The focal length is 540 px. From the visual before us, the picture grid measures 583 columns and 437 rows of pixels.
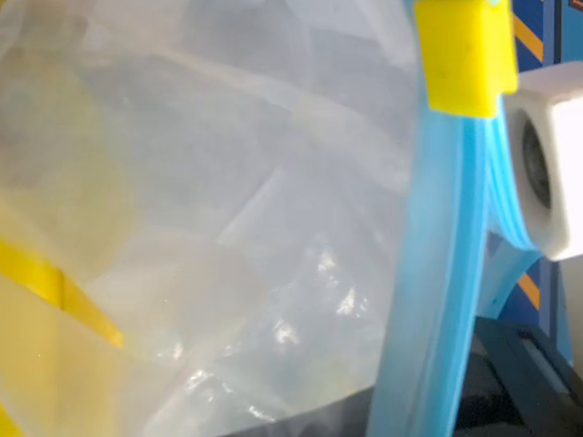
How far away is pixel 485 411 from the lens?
0.131 meters

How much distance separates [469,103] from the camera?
6.7 cm

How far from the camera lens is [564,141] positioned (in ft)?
0.280

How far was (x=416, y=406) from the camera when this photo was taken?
83mm

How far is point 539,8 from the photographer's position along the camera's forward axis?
0.706m

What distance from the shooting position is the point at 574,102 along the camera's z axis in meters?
0.084
